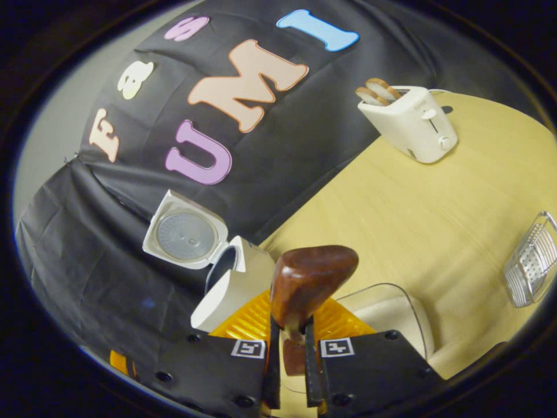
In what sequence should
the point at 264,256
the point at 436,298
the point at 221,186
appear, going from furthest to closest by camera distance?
the point at 221,186
the point at 264,256
the point at 436,298

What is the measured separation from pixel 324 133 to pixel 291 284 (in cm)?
66.1

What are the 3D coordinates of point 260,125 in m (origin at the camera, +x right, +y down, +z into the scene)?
(-0.067, -0.334, 0.596)

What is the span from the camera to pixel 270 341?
2.80 inches

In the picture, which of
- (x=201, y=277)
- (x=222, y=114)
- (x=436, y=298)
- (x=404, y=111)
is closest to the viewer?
(x=436, y=298)

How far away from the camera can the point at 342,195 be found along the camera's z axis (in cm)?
51.1

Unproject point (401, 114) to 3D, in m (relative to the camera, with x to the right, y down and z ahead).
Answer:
(0.220, -0.199, 0.243)

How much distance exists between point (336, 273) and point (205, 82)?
0.74m

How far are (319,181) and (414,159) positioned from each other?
421 millimetres

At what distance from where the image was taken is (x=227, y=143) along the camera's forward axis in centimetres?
62.6

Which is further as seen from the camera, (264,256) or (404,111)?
(264,256)

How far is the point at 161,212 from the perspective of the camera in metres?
0.46

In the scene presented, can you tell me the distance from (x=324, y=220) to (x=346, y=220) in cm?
8.4

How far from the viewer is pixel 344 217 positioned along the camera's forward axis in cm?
45.2

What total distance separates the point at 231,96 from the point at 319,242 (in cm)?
61.2

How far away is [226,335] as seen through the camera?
7.5cm

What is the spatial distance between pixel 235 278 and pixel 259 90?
0.64 m

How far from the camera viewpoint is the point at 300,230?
0.58 m

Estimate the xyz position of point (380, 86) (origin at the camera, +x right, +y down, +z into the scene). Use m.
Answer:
(0.222, -0.320, 0.285)

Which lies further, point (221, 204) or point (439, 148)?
point (221, 204)

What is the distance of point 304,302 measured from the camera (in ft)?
0.25

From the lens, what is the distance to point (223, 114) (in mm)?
562

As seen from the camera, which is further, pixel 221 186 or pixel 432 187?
pixel 221 186
